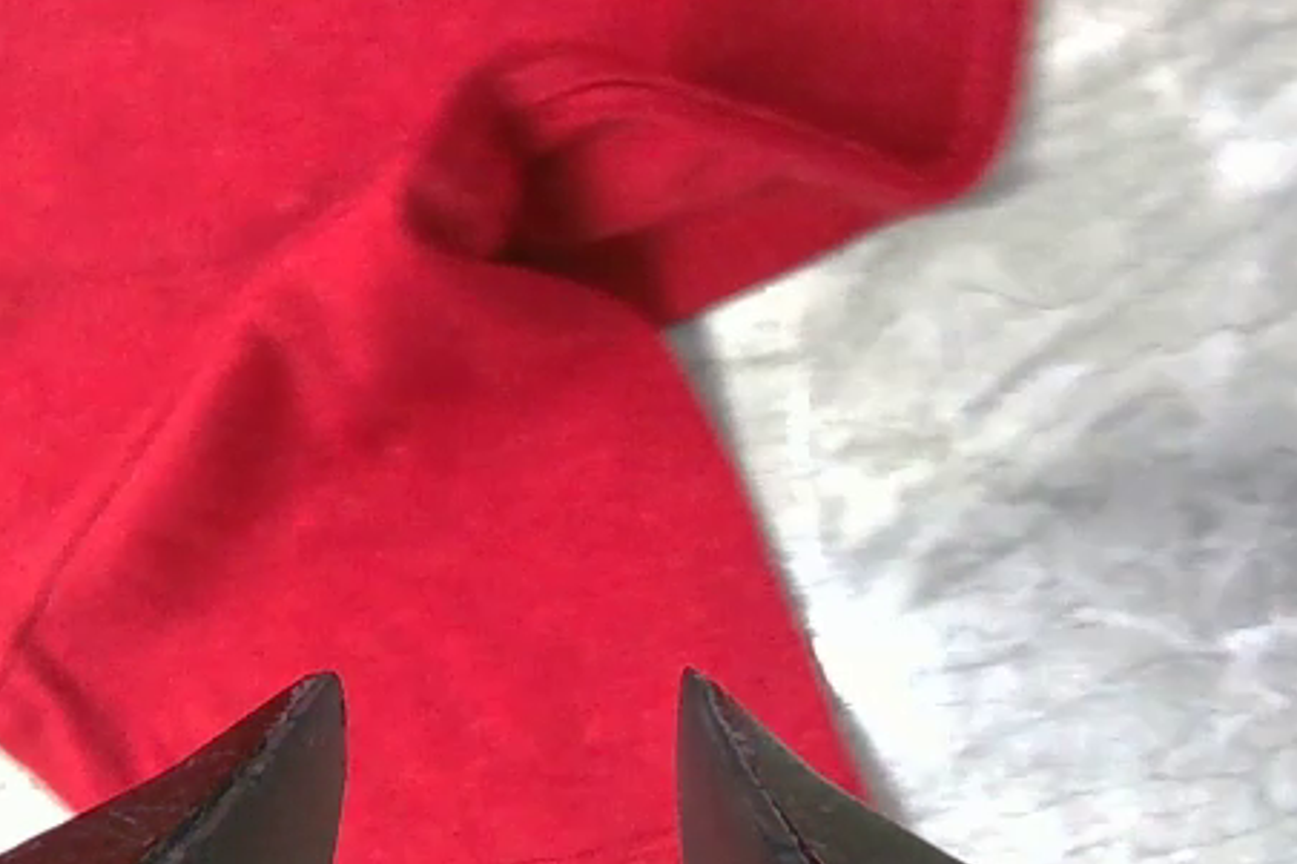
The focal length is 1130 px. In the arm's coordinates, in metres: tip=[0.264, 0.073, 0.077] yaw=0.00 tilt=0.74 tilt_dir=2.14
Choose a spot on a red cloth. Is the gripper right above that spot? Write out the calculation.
Red cloth: pixel (142, 291)
Going straight down, the gripper lands at: (682, 577)
Error right in the picture ≈ -0.121 m
Error up in the picture ≈ 0.050 m
Picture right, in the arm's axes = (cos(yaw), sin(yaw)) = (cos(0.00), sin(0.00)) = (1.000, 0.000)
Picture up, in the arm's axes = (-sin(yaw), cos(yaw)) = (0.000, 1.000)
Move = error right × picture right + error up × picture up = -0.121 × (1.000, 0.000) + 0.050 × (0.000, 1.000) = (-0.121, 0.050) m
Goal = tip + move = (0.264, 0.073) + (-0.121, 0.050) = (0.143, 0.123) m
Length of the move = √((-0.121)² + 0.050²) = 0.131 m
Lined up (within 0.02 m)? 0.131 ≥ 0.02, so no
